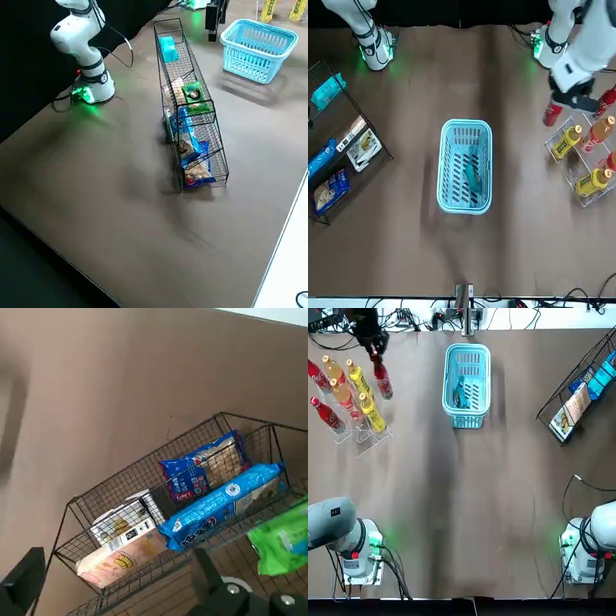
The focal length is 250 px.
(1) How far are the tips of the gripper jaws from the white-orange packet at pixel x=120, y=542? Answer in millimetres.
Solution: Distance from the fingertips to the white-orange packet at pixel x=120, y=542: 275 mm.
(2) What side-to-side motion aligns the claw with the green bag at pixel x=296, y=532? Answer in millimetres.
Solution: The lateral move that lines the hand up with the green bag at pixel x=296, y=532 is 151 mm to the right.
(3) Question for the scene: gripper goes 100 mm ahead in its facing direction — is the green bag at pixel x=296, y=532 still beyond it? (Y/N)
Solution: N
